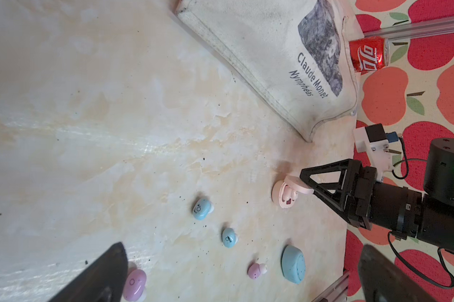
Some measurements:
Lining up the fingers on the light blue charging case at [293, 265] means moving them 8.4 cm to the right and 28.9 cm down.
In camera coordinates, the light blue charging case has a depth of 39.3 cm.
